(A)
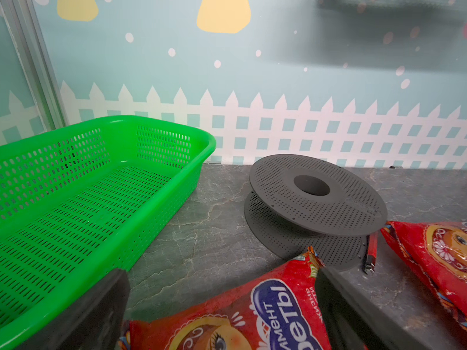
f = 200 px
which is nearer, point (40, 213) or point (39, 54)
point (40, 213)

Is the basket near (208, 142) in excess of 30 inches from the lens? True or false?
False.

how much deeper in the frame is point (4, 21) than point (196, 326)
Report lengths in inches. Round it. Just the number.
5

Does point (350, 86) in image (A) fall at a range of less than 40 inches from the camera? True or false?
True.

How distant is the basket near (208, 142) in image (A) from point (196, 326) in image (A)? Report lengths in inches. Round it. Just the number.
10

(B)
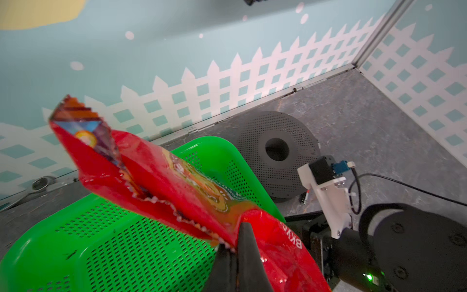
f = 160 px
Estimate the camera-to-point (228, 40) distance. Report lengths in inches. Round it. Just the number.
13

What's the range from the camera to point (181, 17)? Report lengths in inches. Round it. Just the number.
10

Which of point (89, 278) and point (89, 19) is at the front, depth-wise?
point (89, 19)

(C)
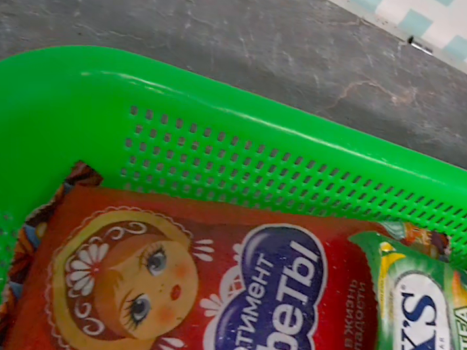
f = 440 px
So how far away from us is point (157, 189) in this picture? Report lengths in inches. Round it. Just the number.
10

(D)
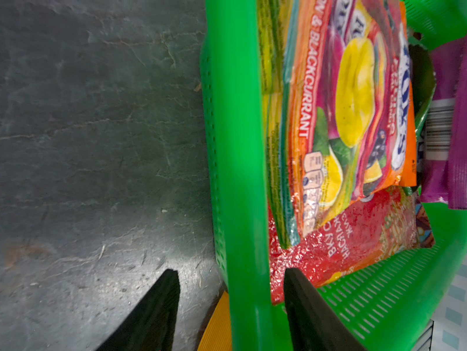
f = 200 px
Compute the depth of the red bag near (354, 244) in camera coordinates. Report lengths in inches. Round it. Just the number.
6

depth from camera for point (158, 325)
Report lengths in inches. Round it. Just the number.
3

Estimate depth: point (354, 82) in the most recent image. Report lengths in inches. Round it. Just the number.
4

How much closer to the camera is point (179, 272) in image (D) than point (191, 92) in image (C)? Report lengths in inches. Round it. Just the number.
3

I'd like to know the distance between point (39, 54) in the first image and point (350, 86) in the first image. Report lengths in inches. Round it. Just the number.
26

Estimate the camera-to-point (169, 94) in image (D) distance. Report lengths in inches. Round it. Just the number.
5

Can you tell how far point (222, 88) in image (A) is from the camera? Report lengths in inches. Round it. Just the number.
17

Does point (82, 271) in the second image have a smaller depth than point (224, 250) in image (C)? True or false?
False.

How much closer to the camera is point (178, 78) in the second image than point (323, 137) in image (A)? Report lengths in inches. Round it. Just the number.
7

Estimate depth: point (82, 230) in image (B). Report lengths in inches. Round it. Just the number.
11

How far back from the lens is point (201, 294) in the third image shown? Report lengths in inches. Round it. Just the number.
8

